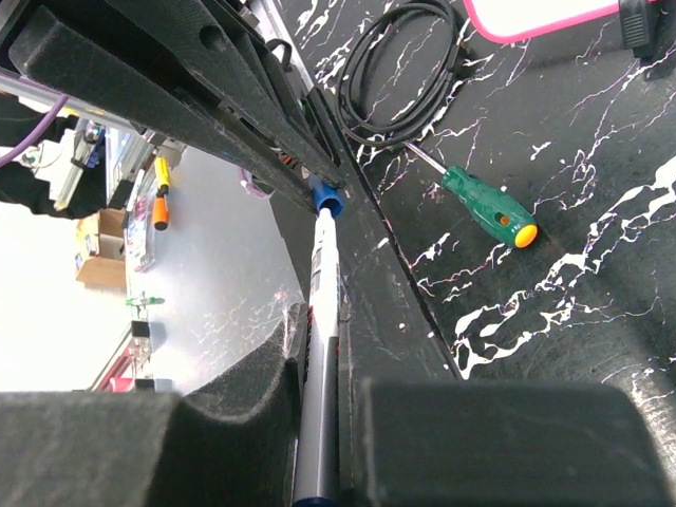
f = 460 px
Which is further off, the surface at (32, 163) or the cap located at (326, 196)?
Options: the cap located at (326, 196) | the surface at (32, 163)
the surface at (32, 163)
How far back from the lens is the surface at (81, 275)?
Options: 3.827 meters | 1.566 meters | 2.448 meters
2.448 meters
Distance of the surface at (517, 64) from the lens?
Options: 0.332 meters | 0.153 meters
0.332 meters
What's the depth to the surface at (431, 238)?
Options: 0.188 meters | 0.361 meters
0.361 meters
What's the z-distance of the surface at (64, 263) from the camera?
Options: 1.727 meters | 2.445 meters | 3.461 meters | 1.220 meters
2.445 meters
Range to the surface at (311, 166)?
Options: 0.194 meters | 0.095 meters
0.194 meters
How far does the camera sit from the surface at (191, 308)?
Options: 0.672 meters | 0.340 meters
0.672 meters
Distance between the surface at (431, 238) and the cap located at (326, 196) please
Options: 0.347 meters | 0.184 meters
0.184 meters
